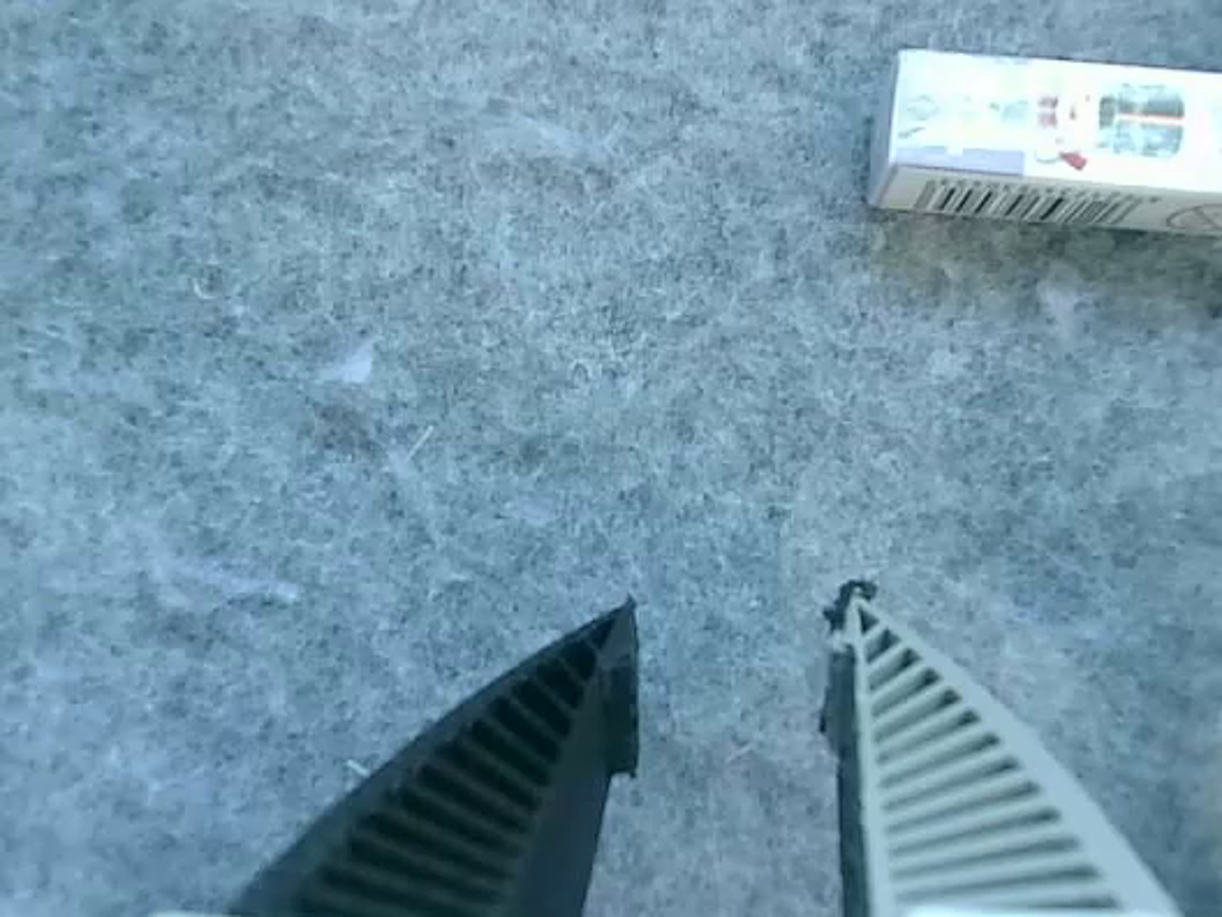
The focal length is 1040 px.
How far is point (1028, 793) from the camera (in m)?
0.09
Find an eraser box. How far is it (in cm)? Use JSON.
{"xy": [1116, 140], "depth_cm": 15.3}
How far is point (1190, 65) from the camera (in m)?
0.18
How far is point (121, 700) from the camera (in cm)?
15.8
